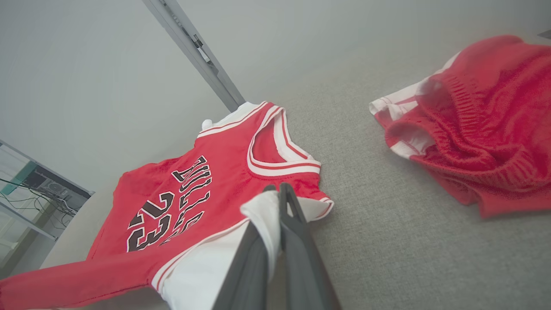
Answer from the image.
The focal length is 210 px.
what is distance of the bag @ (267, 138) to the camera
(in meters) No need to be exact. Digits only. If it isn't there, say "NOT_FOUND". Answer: NOT_FOUND
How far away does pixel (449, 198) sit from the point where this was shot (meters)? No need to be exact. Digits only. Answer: 0.16
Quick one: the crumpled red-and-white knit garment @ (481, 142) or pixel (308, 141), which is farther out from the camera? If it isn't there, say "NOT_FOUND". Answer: pixel (308, 141)
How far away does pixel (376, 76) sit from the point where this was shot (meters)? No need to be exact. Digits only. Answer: 0.30
